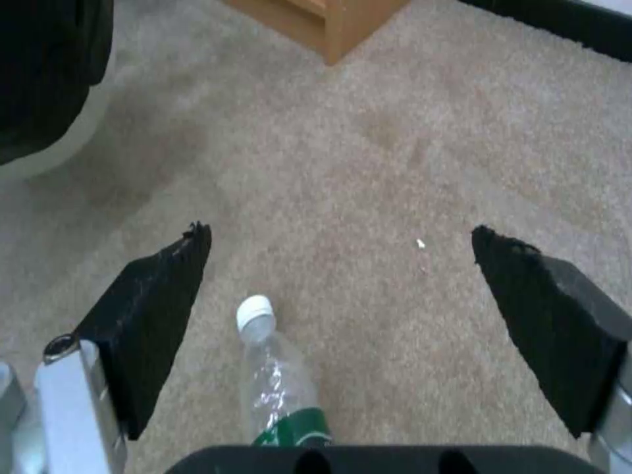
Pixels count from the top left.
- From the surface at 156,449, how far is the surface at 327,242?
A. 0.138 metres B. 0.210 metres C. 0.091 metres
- B.
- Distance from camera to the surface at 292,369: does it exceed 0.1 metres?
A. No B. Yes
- B.
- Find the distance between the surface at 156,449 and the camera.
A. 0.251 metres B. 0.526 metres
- A.
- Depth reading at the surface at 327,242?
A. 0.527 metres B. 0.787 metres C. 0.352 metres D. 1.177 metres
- C.
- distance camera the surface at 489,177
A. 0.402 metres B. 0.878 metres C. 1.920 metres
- A.
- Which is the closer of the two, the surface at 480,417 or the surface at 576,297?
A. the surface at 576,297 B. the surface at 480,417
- A.
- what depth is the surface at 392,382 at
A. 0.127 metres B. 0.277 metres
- B.
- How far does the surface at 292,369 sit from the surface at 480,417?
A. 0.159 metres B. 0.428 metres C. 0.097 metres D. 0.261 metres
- A.
